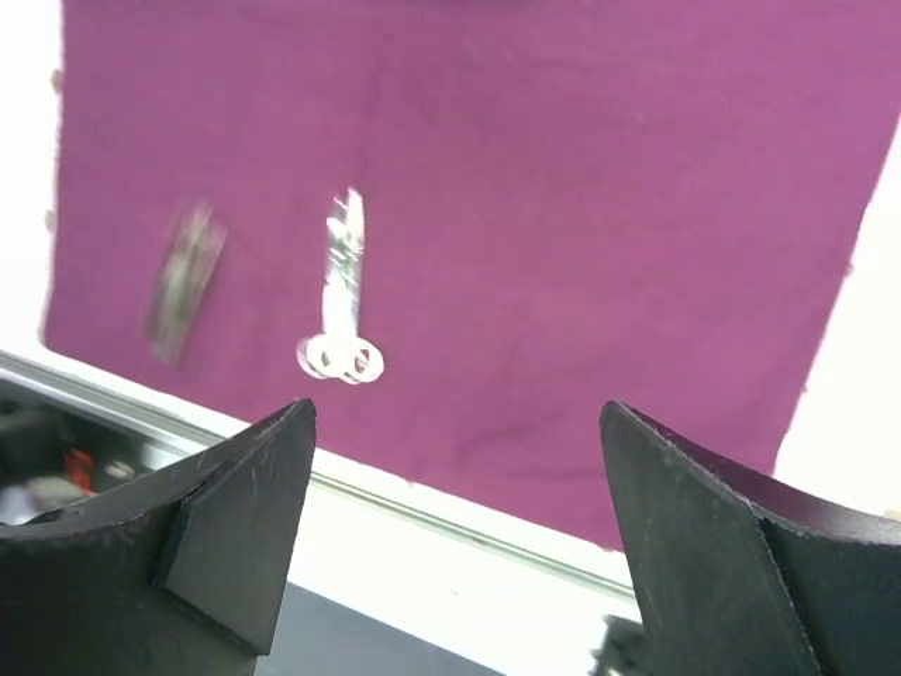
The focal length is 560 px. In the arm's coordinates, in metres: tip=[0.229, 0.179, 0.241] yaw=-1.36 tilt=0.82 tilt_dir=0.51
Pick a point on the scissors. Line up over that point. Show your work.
Scissors: at (338, 303)
Where the gripper would land: (566, 341)
Offset right in the image ~ -0.168 m
Offset up in the image ~ 0.024 m
Image right, in the arm's axes = (cos(yaw), sin(yaw)) = (cos(-1.36), sin(-1.36)) = (0.209, -0.978)
Image up, in the arm's axes = (-sin(yaw), cos(yaw)) = (0.978, 0.209)
Move = offset right * image right + offset up * image up = -0.168 * (0.209, -0.978) + 0.024 * (0.978, 0.209) = (-0.012, 0.169) m
Target = tip + move = (0.229, 0.179) + (-0.012, 0.169) = (0.217, 0.348) m
Length of the move = sqrt((-0.012)**2 + 0.169**2) = 0.169 m
Already lined up (within 0.02 m)? 0.169 >= 0.02, so no
